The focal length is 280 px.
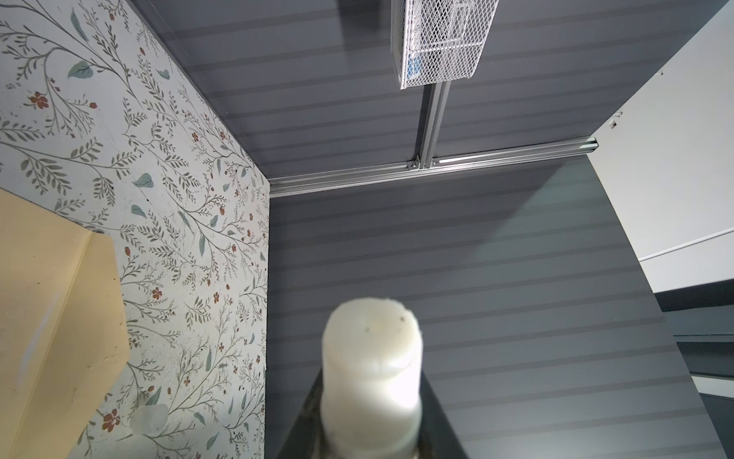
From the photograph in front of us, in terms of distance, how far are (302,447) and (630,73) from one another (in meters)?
0.85

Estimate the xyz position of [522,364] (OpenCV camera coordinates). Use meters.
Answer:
(0.350, 0.283, 0.627)

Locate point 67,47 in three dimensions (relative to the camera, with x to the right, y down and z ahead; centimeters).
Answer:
(-30.0, -17.0, 27.6)

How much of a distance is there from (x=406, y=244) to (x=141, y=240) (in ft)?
1.82

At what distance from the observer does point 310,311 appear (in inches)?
27.89

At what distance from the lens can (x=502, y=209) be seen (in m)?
0.75

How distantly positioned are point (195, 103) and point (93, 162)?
22.8 centimetres

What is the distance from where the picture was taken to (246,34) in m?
0.44

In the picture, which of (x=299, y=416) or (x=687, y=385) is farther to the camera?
(x=687, y=385)

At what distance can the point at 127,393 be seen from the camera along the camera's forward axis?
303 millimetres

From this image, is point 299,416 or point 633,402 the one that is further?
point 633,402

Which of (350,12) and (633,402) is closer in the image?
(350,12)

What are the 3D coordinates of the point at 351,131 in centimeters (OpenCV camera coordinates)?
(-3.6, -22.0, 66.5)

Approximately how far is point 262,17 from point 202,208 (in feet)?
0.98

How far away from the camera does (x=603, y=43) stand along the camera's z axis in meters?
0.51

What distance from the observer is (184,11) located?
1.324 feet

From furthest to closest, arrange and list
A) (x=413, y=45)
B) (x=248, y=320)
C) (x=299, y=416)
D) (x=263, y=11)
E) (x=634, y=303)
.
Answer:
(x=634, y=303)
(x=248, y=320)
(x=263, y=11)
(x=413, y=45)
(x=299, y=416)

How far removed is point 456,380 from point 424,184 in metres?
0.47

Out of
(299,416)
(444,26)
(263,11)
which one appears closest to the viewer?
(299,416)

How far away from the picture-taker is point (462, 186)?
30.90 inches

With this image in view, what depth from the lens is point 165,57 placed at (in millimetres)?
413

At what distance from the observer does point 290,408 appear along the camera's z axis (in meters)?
0.64

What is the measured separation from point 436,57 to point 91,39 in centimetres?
40.3
